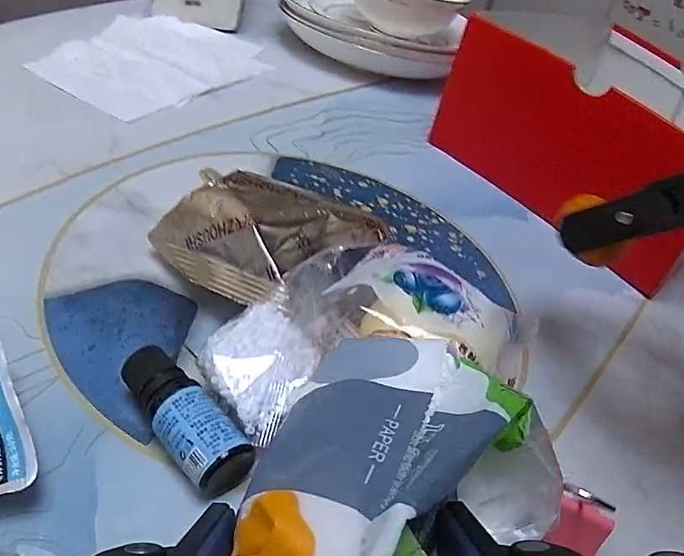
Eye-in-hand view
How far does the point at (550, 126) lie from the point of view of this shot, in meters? 0.408 meters
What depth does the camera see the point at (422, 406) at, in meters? 0.145 meters
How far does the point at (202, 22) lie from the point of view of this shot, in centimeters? 57.7 centimeters
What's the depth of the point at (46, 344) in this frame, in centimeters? 25.4 centimeters
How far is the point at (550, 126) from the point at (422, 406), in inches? 12.6 inches
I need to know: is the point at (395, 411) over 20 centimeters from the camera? nope
